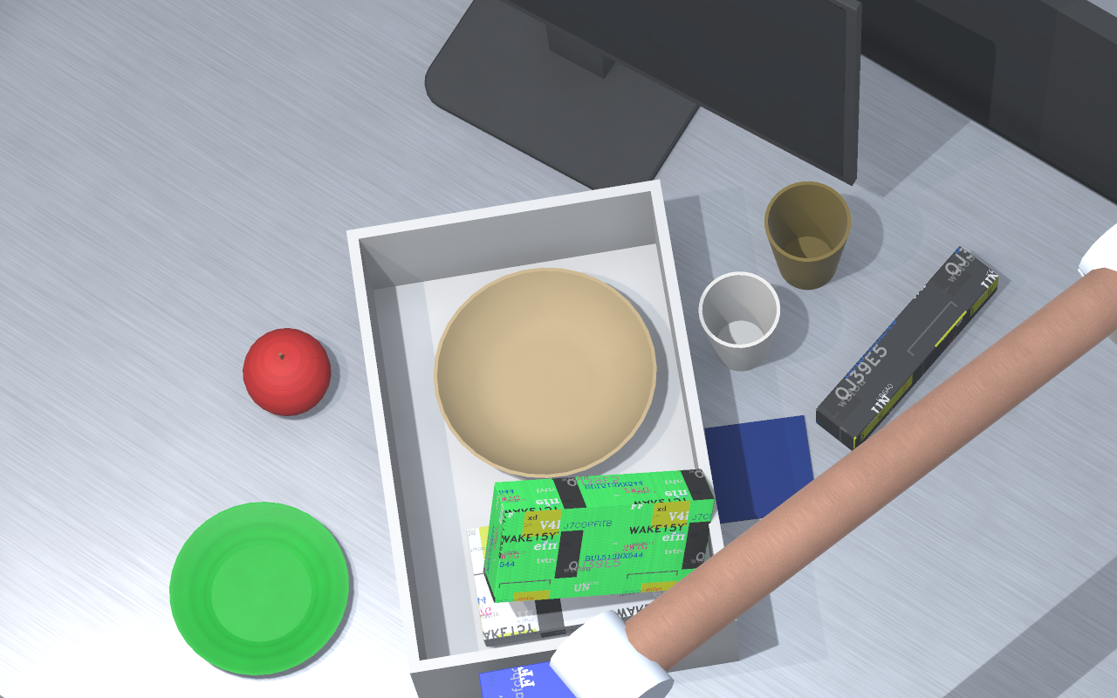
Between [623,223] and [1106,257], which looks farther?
[623,223]

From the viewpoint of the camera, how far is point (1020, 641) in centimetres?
318.8

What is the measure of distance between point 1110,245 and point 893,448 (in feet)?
0.704

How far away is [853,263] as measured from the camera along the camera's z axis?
3.309m

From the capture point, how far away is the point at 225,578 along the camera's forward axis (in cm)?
324.3

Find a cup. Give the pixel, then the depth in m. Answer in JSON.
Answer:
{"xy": [807, 232], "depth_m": 3.310}

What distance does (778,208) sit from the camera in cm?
325.0

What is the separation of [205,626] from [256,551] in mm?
77

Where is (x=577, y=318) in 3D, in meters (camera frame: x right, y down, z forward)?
(0.016, -0.026, 3.293)

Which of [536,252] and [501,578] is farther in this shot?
[536,252]

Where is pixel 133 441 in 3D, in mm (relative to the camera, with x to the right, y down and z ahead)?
(-356, 77, 3293)

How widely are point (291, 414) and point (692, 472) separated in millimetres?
359

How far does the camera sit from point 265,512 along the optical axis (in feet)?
10.653

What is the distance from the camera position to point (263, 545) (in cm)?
325.1

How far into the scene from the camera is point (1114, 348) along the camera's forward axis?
3.270 meters

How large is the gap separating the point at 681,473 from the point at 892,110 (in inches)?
16.79

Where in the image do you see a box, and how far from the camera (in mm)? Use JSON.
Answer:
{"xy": [907, 349], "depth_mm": 3242}

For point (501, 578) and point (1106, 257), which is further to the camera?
point (501, 578)

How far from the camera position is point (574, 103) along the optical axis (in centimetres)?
336.4
